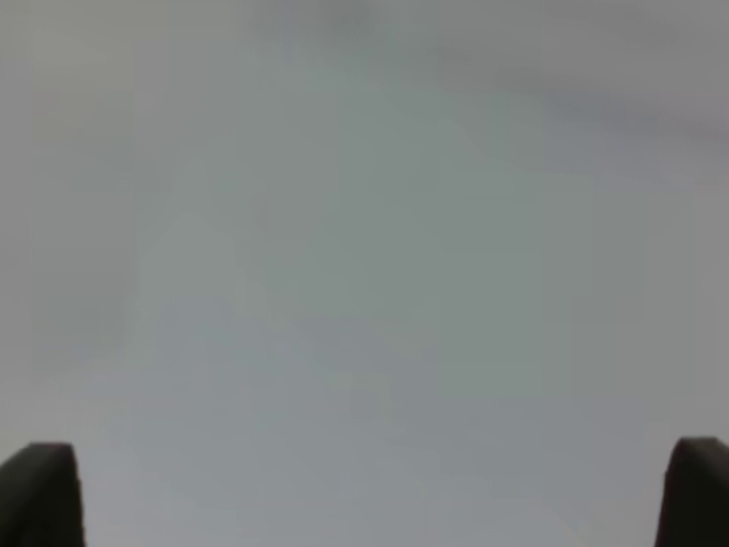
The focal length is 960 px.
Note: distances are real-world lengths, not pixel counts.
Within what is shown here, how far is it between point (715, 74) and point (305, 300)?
0.359 ft

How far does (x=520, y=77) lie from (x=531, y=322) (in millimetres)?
58

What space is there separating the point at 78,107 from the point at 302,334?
75 mm

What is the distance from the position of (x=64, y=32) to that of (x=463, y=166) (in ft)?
0.324

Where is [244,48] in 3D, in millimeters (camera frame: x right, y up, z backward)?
(-28, 53, -228)

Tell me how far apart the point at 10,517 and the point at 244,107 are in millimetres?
143

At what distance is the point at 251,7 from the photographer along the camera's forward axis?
8.97 inches

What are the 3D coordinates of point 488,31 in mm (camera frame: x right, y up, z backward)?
(29, 57, -229)

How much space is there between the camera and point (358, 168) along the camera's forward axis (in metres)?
0.229

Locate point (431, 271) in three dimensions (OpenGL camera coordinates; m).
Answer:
(0.016, 0.000, -0.229)

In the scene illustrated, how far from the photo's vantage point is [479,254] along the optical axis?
0.230 metres

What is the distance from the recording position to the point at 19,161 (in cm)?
22.7

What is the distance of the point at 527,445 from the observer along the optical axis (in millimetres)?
229

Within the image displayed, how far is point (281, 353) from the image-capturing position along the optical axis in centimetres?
22.8

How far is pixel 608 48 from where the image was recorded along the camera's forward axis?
0.229 m

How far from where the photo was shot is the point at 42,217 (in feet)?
0.744

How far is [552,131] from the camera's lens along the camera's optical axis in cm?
23.0

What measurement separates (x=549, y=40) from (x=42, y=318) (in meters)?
0.136
